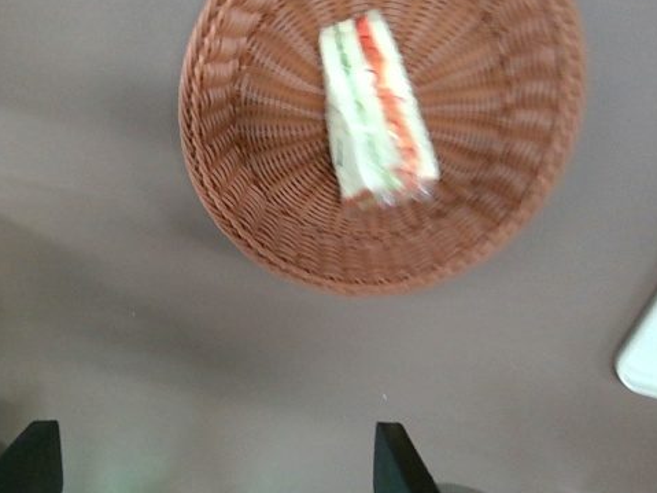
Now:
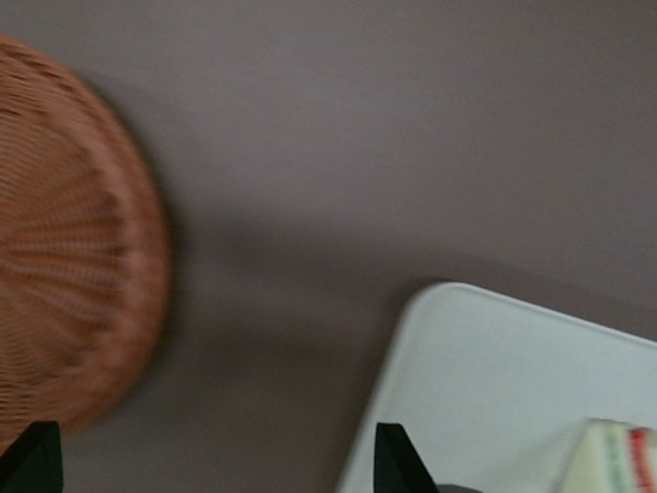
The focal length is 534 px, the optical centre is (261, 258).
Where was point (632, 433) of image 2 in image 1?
out of view
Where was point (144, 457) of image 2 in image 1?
[477, 292]
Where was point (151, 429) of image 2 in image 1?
[488, 267]
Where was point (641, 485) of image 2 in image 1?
out of view
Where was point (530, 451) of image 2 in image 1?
out of view
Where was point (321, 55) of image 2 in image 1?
out of view
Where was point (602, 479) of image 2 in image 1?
out of view
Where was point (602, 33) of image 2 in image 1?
out of view
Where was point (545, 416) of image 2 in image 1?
out of view
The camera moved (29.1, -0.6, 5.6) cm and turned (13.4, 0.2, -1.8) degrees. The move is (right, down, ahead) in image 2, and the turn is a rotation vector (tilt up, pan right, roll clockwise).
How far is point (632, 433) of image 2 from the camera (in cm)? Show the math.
Same point in image 1: out of view, so can't triangulate
Estimated depth: about 38.1 cm
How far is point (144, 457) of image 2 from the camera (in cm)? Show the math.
Same point in image 1: (477, 292)
Lens distortion: small
Without the rotation = (477, 292) rotated by (-13.4, -0.2, 1.8) degrees = (481, 429)
Disparity in x = 481 - 144 = 337 px
Pixels from centre = 481 - 261 = 220 px
Depth = (focal length * move right - pixels from centre * move ahead) / disparity = (534 * 29.1 - 220 * 5.6) / 337 = (15539.4 - 1232) / 337 = 14307.4 / 337 = 42.5 cm
